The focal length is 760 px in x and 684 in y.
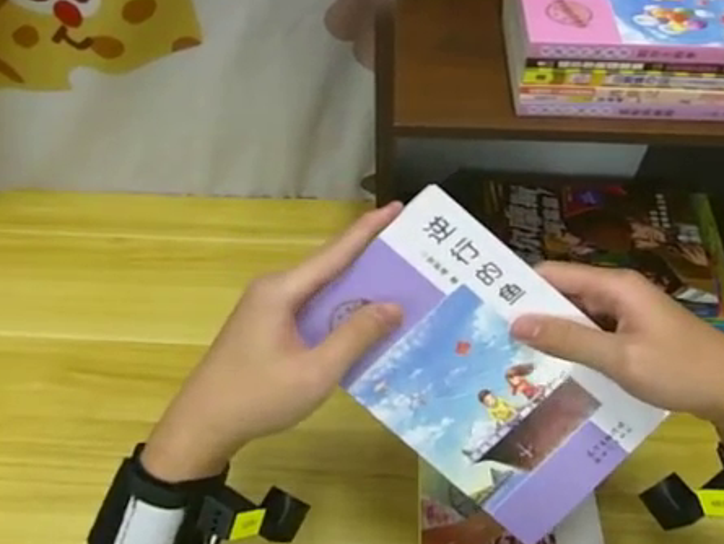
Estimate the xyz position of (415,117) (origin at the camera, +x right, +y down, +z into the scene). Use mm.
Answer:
(35, -113, 496)

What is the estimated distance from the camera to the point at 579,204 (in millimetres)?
724

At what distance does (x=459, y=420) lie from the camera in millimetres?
470

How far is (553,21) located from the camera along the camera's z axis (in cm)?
44.4

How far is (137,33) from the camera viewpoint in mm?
622

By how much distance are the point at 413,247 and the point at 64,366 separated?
1.309ft

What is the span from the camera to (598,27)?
17.37 inches

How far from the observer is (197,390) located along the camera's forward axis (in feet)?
1.43

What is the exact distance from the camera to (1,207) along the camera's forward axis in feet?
2.68

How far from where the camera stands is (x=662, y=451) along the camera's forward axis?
66.2 cm

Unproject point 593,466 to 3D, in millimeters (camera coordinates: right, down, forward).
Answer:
(137, 124, 476)

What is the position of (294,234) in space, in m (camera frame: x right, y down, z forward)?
(-0.069, -0.043, 0.792)

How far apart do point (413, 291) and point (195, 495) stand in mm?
167

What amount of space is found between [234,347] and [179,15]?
1.136ft

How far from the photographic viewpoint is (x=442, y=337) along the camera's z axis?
1.506 ft
